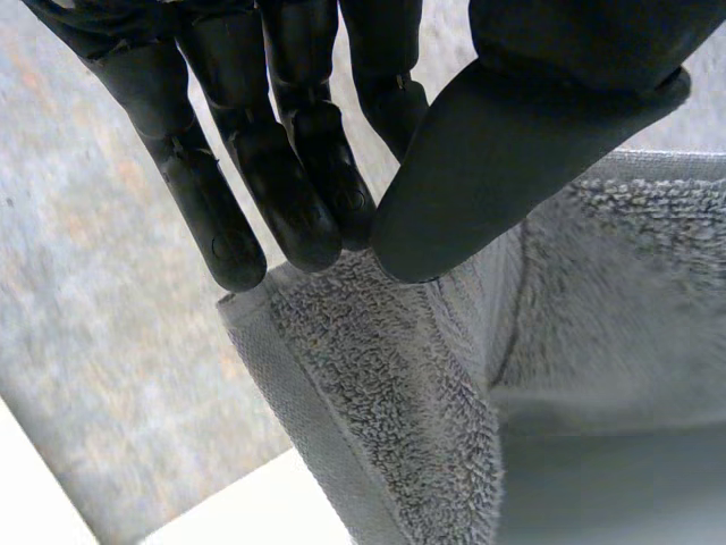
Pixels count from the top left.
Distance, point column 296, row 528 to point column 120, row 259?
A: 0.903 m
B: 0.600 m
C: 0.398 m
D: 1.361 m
C
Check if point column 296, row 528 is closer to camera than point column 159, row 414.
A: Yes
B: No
A
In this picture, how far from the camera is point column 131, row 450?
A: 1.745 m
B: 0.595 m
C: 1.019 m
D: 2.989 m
B
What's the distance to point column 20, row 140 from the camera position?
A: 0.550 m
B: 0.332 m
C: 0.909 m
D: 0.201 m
A
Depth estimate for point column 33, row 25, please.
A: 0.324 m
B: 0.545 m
B
